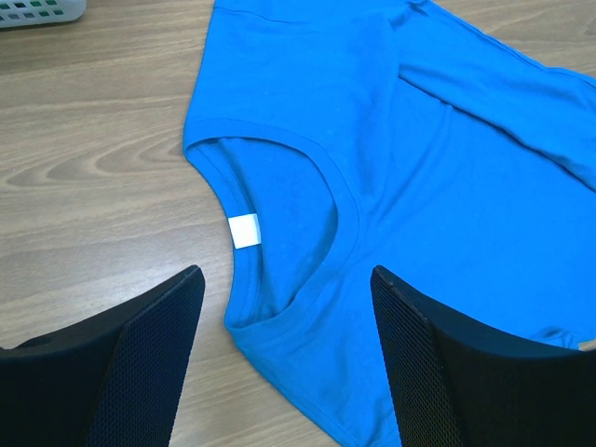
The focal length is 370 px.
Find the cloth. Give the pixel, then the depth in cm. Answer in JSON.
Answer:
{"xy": [372, 141], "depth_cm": 33.3}

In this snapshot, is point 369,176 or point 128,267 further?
point 369,176

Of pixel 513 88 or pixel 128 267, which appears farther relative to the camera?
pixel 513 88

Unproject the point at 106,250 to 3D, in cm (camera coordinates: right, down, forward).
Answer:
(-14.8, 1.8, 27.7)

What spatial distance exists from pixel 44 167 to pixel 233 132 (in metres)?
0.15

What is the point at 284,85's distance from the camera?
0.33m

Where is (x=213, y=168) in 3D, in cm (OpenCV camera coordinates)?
(-7.2, -5.0, 30.2)

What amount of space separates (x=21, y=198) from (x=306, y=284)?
0.23 meters

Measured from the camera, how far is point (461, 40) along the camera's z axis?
0.38 metres

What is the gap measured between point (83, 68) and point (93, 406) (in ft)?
1.04

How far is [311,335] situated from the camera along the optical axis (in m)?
0.29

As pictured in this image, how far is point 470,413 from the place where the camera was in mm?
64

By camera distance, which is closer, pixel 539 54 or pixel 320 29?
pixel 320 29

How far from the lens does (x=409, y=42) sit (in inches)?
14.34

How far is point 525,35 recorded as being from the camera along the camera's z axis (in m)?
0.40

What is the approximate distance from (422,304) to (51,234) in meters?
0.28

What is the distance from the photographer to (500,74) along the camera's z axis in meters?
0.38

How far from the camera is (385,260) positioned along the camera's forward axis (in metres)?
0.31
